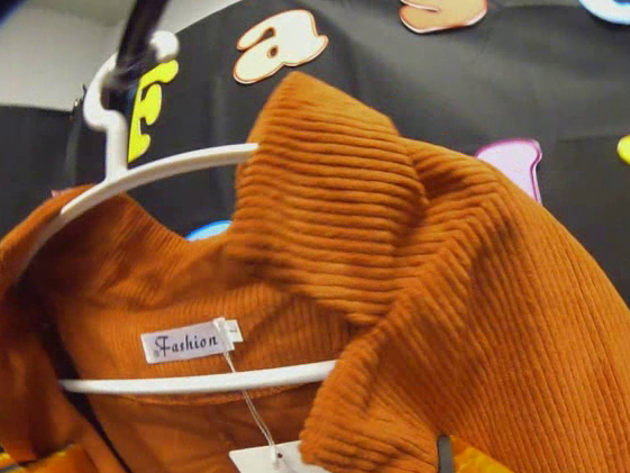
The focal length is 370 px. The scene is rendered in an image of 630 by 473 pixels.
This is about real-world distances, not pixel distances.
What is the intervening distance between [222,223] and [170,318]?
0.64 metres

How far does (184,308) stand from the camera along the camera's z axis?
0.502 feet

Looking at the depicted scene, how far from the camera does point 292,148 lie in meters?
0.10

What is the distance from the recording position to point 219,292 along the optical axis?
15.2 cm

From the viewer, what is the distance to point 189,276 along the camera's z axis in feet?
0.52

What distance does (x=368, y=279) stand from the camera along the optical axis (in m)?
0.10

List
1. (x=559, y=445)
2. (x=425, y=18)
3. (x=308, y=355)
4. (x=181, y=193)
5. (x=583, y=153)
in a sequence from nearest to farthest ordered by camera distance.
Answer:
(x=559, y=445) → (x=308, y=355) → (x=583, y=153) → (x=425, y=18) → (x=181, y=193)

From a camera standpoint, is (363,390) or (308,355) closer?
(363,390)

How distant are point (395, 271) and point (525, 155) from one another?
590 mm

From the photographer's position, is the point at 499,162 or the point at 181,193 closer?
the point at 499,162

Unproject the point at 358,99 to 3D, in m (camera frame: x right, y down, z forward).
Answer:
(0.068, -0.310, 0.672)

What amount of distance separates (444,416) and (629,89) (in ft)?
2.60

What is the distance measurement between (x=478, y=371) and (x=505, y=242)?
0.163 feet

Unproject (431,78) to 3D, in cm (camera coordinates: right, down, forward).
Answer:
(20.1, -36.0, 62.2)

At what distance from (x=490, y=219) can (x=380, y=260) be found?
37 millimetres

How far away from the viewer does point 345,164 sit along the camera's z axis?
103 mm

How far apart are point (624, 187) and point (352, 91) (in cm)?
57.1

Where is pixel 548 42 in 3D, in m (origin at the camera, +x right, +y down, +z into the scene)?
(0.428, -0.490, 0.533)

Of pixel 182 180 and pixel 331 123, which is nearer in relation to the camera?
pixel 331 123

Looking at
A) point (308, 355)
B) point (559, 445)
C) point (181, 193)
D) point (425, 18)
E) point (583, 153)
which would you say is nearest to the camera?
point (559, 445)

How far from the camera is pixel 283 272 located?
0.318ft

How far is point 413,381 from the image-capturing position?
0.332ft

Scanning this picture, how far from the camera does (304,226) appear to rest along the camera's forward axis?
99mm
